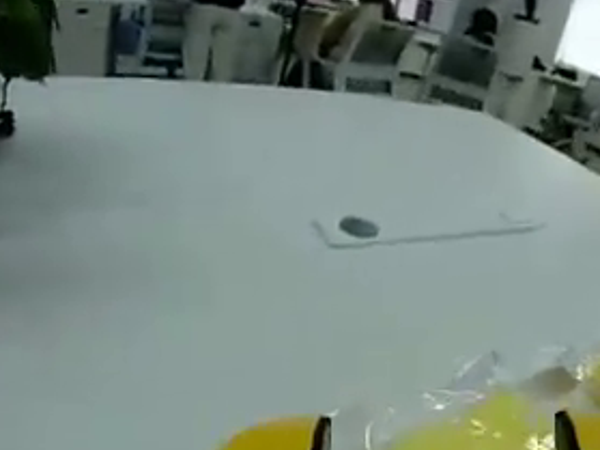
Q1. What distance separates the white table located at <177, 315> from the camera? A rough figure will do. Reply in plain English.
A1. From where the picture was taken, the white table located at <177, 315> is about 318 mm away.

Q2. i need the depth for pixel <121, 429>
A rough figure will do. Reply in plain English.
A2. Pixel <121, 429> sits 227 mm from the camera.

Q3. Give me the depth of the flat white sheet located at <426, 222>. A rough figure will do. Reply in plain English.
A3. The picture puts the flat white sheet located at <426, 222> at a depth of 500 mm.

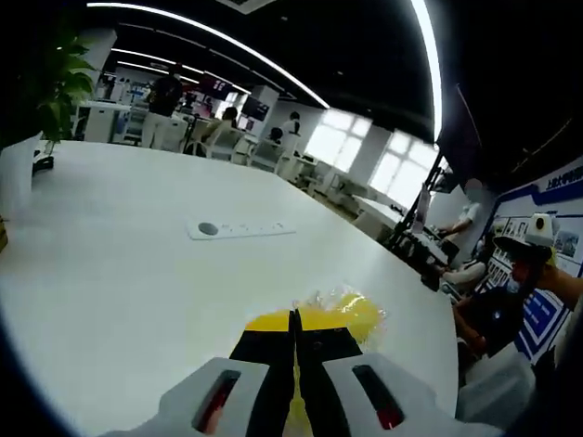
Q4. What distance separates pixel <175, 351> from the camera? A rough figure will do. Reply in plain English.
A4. From where the picture was taken, pixel <175, 351> is about 135 mm away.

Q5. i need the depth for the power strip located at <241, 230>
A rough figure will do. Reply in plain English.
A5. The power strip located at <241, 230> sits 412 mm from the camera.

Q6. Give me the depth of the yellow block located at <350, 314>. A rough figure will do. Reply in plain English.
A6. The picture puts the yellow block located at <350, 314> at a depth of 250 mm.

